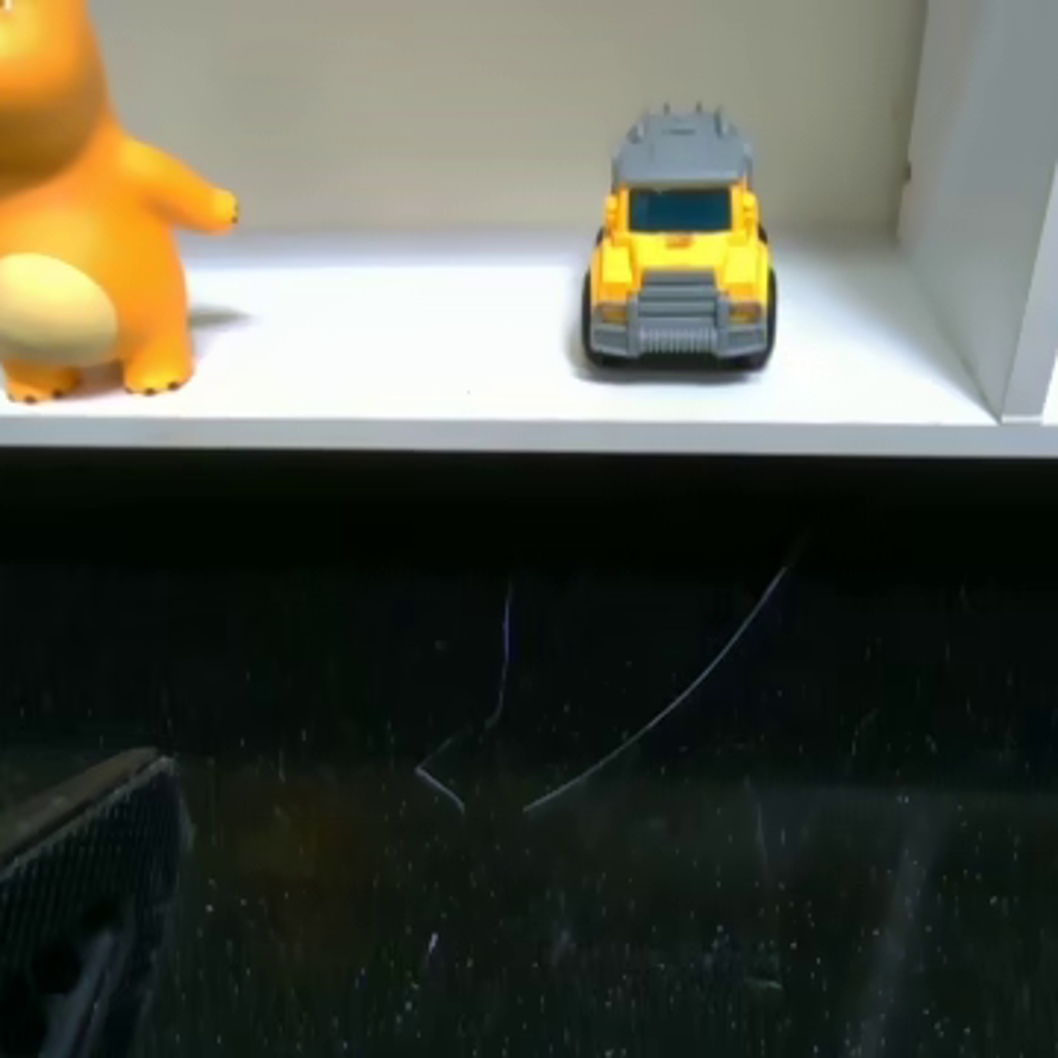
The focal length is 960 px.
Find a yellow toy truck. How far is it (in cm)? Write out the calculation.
Position in the image: (677, 280)
Edges: (598, 238), (765, 238)
Span in pixels = 765 - 598 = 167 px
True span ≈ 5.4 cm
Distance from the camera = focal length × true span / span in pixels = 960 × 5.4 / 167 = 31.0 cm
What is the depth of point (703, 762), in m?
0.30
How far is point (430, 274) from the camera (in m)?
0.41
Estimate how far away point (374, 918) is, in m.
0.26
